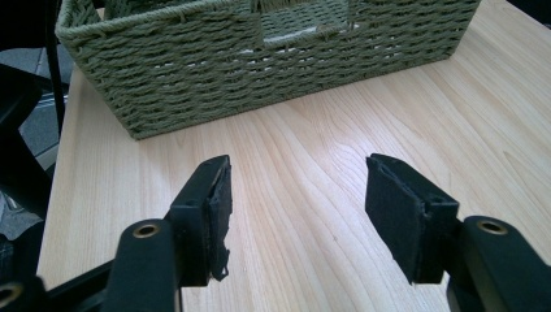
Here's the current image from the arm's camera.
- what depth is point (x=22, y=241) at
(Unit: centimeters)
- 31.8 cm.
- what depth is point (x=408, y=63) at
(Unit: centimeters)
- 32.5 cm.
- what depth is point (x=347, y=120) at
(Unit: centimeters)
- 29.3 cm.
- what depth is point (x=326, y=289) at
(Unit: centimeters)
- 20.6 cm.
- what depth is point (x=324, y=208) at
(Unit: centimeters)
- 24.1 cm.
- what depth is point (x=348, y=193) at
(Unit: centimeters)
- 24.8 cm.
